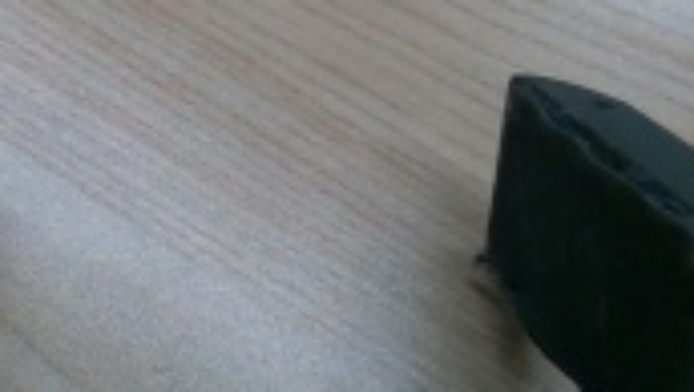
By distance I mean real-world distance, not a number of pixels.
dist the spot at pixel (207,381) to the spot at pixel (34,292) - 23 mm
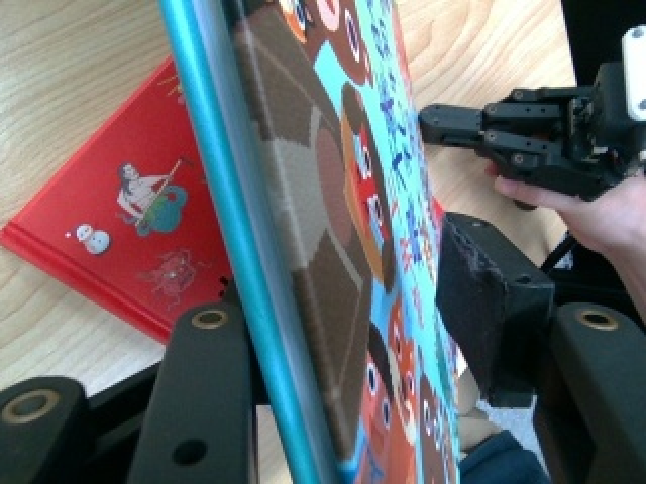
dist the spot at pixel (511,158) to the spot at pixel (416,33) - 109 mm
